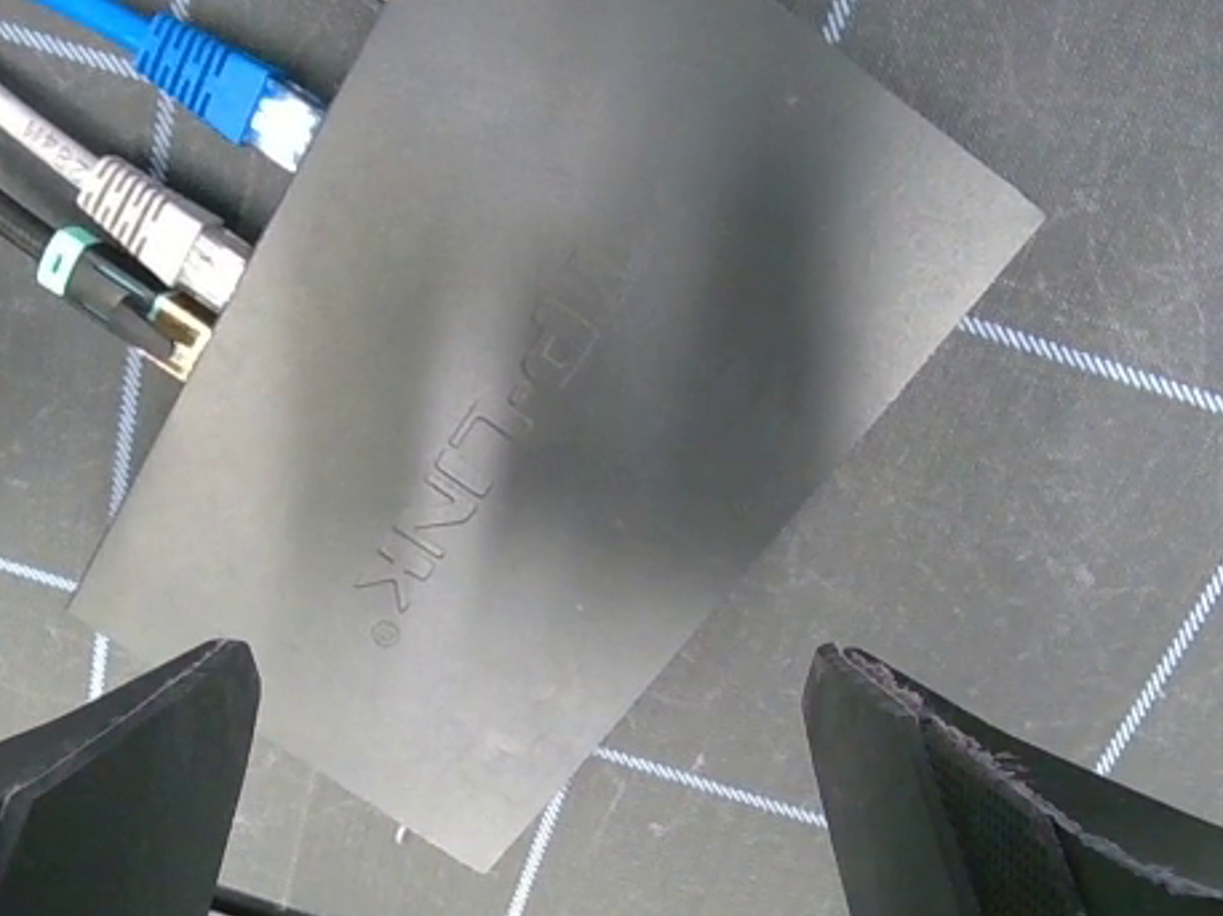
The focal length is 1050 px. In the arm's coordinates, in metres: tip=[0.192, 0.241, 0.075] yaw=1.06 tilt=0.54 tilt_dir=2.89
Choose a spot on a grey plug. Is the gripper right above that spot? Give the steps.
Grey plug: at (156, 239)
Where the gripper would land: (562, 572)
Error right in the picture: about -0.073 m
Error up in the picture: about 0.054 m
Picture right, in the arm's axes = (cos(yaw), sin(yaw)) = (cos(1.06), sin(1.06)) = (0.489, 0.872)
Picture up, in the arm's axes = (-sin(yaw), cos(yaw)) = (-0.872, 0.489)
Move = error right * picture right + error up * picture up = -0.073 * (0.489, 0.872) + 0.054 * (-0.872, 0.489) = (-0.083, -0.037) m
Goal = tip + move = (0.192, 0.241) + (-0.083, -0.037) = (0.109, 0.204) m
Distance to move = sqrt((-0.083)^2 + (-0.037)^2) = 0.091 m
Lined up (within 0.02 m)? 0.091 >= 0.02, so no
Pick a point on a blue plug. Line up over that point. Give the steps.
Blue plug: at (222, 78)
Where the gripper would land: (562, 572)
Error right in the picture: about -0.058 m
Error up in the picture: about 0.080 m
Picture right, in the arm's axes = (cos(yaw), sin(yaw)) = (cos(1.06), sin(1.06)) = (0.489, 0.872)
Picture up, in the arm's axes = (-sin(yaw), cos(yaw)) = (-0.872, 0.489)
Move = error right * picture right + error up * picture up = -0.058 * (0.489, 0.872) + 0.080 * (-0.872, 0.489) = (-0.098, -0.011) m
Goal = tip + move = (0.192, 0.241) + (-0.098, -0.011) = (0.094, 0.230) m
Distance to move = sqrt((-0.098)^2 + (-0.011)^2) = 0.099 m
Lined up before the move (within 0.02 m)? 0.099 >= 0.02, so no
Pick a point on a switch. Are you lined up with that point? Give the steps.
Switch: at (570, 385)
Where the gripper would land: (562, 572)
Error right in the picture: about 0.001 m
Error up in the picture: about 0.033 m
Picture right, in the arm's axes = (cos(yaw), sin(yaw)) = (cos(1.06), sin(1.06)) = (0.489, 0.872)
Picture up, in the arm's axes = (-sin(yaw), cos(yaw)) = (-0.872, 0.489)
Move = error right * picture right + error up * picture up = 0.001 * (0.489, 0.872) + 0.033 * (-0.872, 0.489) = (-0.028, 0.017) m
Goal = tip + move = (0.192, 0.241) + (-0.028, 0.017) = (0.164, 0.258) m
Distance to move = sqrt((-0.028)^2 + 0.017^2) = 0.033 m
Lined up (within 0.02 m)? 0.033 >= 0.02, so no
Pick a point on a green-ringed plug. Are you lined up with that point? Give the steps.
Green-ringed plug: at (113, 295)
Where the gripper would land: (562, 572)
Error right in the picture: about -0.081 m
Error up in the picture: about 0.045 m
Picture right, in the arm's axes = (cos(yaw), sin(yaw)) = (cos(1.06), sin(1.06)) = (0.489, 0.872)
Picture up, in the arm's axes = (-sin(yaw), cos(yaw)) = (-0.872, 0.489)
Move = error right * picture right + error up * picture up = -0.081 * (0.489, 0.872) + 0.045 * (-0.872, 0.489) = (-0.079, -0.049) m
Goal = tip + move = (0.192, 0.241) + (-0.079, -0.049) = (0.113, 0.192) m
Distance to move = sqrt((-0.079)^2 + (-0.049)^2) = 0.093 m
Lined up (within 0.02 m)? 0.093 >= 0.02, so no
